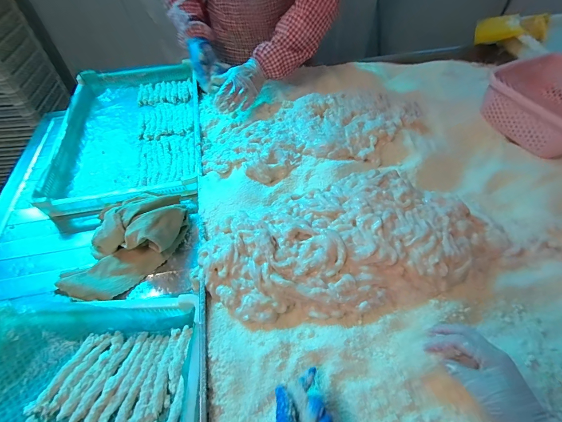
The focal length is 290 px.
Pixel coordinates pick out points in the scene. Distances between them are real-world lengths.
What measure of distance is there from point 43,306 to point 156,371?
0.781 feet

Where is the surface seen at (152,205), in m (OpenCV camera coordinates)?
(-0.275, -0.012, 0.626)

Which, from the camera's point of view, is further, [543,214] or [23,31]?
[23,31]

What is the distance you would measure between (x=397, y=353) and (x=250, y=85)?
65.7cm

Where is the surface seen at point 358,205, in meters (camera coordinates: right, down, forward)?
(0.137, -0.011, 0.514)

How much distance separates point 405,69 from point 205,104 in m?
0.67

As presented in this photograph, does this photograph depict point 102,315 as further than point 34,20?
No

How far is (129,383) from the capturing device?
46.5cm

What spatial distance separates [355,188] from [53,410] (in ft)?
2.00

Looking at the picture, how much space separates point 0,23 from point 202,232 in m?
1.64

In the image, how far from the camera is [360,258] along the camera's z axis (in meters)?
0.46

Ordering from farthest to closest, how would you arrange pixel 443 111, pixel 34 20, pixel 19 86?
1. pixel 34 20
2. pixel 19 86
3. pixel 443 111

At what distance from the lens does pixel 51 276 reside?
1.996 ft

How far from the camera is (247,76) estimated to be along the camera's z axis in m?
0.74

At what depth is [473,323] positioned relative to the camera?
0.46 meters

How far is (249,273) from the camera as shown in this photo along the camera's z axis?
0.48m

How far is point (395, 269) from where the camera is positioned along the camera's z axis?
466mm

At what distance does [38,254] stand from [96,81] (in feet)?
2.17

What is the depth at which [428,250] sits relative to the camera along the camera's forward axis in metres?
0.46

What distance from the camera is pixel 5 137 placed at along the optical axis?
4.943 ft

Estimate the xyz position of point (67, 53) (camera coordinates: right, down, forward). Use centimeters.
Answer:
(-125.3, -92.7, 171.6)

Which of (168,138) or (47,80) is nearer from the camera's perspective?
(168,138)

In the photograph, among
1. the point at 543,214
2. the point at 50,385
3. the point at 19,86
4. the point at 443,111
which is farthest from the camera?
the point at 19,86
